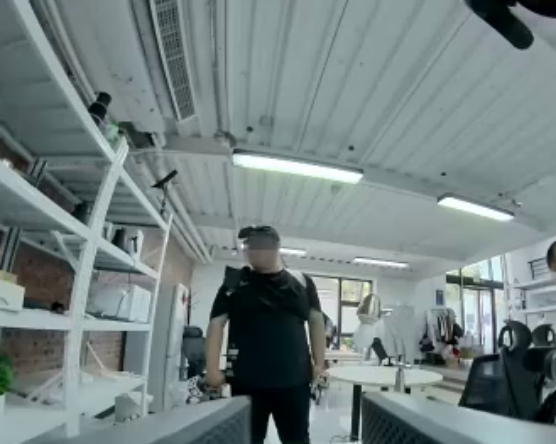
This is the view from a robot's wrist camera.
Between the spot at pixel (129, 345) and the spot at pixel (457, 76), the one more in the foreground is the spot at pixel (457, 76).
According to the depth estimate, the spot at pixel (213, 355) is 1.1m from the camera.
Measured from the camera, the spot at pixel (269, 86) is 2.0m away.
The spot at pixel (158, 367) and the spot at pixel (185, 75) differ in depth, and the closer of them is the spot at pixel (185, 75).
